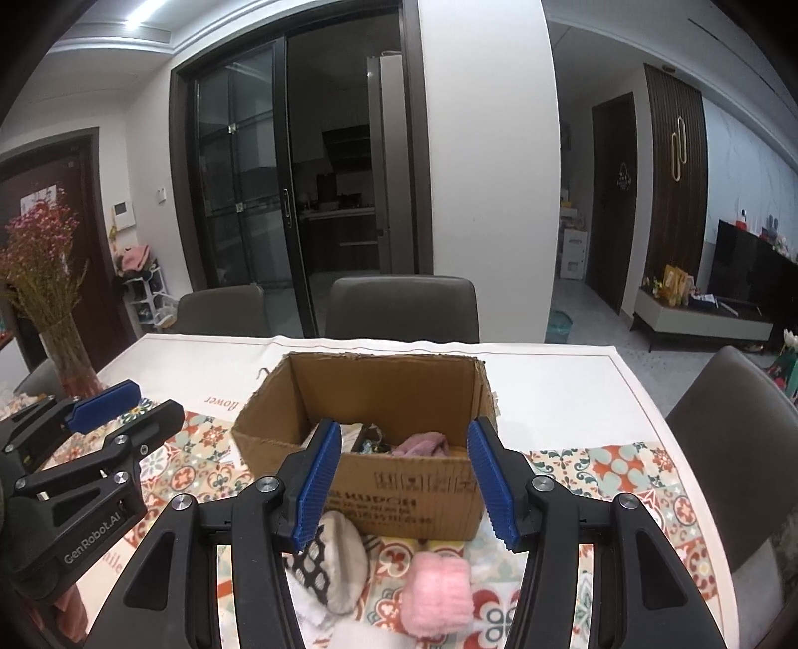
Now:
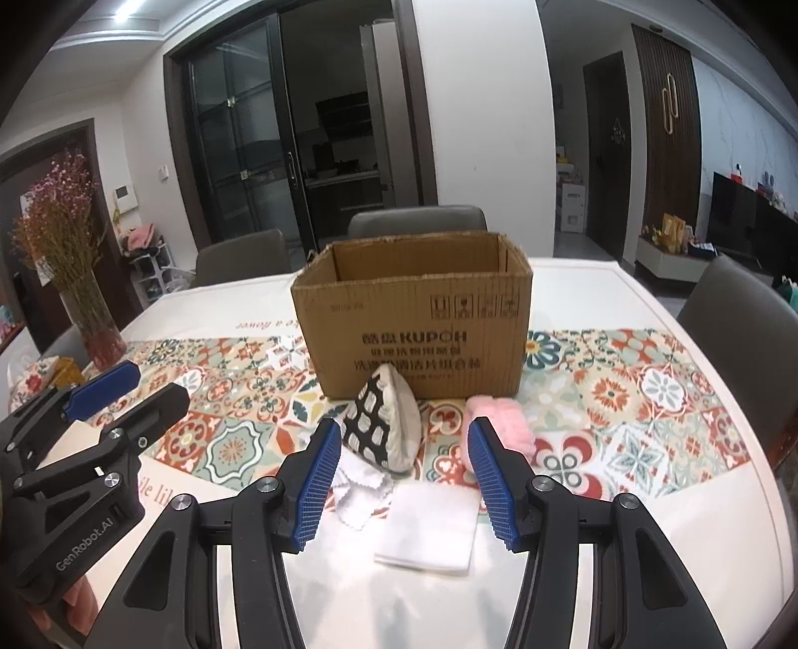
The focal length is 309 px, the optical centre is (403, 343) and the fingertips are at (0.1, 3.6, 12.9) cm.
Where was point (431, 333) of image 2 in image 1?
[377, 497]
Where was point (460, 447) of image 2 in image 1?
[403, 592]
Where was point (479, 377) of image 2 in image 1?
[432, 529]
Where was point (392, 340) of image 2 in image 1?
[337, 495]
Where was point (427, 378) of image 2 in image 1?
[376, 524]
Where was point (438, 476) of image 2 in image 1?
[378, 618]
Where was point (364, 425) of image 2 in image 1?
[309, 566]
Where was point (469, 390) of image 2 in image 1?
[422, 535]
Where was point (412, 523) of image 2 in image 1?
out of view
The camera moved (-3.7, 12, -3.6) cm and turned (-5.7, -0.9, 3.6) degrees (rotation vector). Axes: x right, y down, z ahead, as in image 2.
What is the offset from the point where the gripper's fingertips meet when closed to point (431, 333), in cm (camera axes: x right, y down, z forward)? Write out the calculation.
Match in image 1: (377, 497)
Lens distortion: too large to triangulate
Depth: about 29.4 cm
Right of the camera = (x - centre x) * depth / focal length = (431 - 403) * 29.4 / 309 = 2.7 cm
Down from the camera = (y - centre y) * depth / focal length = (333 - 343) * 29.4 / 309 = -1.0 cm
Offset = (right, down, depth) - fingertips = (2.7, -1.0, 29.4) - (0.1, 3.6, 12.9) = (2.6, -4.6, 16.5) cm
Between the fingers? no
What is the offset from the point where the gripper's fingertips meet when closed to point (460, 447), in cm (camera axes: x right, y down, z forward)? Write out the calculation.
Match in image 1: (403, 592)
Lens distortion: too large to triangulate
Depth: about 29.5 cm
Right of the camera: about 5.7 cm
Down from the camera: about 10.4 cm
Offset = (right, down, depth) - fingertips = (5.7, 10.4, 29.5) - (0.1, 3.6, 12.9) = (5.6, 6.8, 16.6) cm
Between the fingers? no
